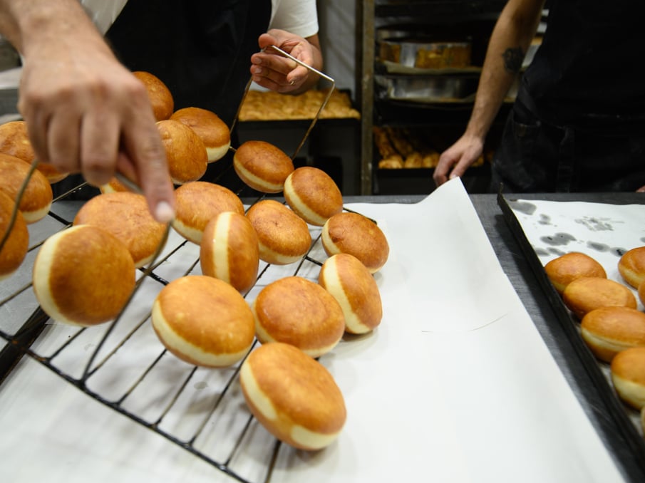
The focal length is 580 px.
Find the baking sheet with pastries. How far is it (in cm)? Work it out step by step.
Pixel: (295, 106)
Edges: (241, 106), (358, 111)
Size in the image = sqrt((358 - 241)^2 + (111 - 106)^2) = 117 px
Actual size: about 32.0 cm
Depth = focal length * actual size / size in the image = 580 * 32.0 / 117 = 158.6 cm
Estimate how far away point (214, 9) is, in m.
0.832
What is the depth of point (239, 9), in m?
0.830
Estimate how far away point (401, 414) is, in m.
0.518
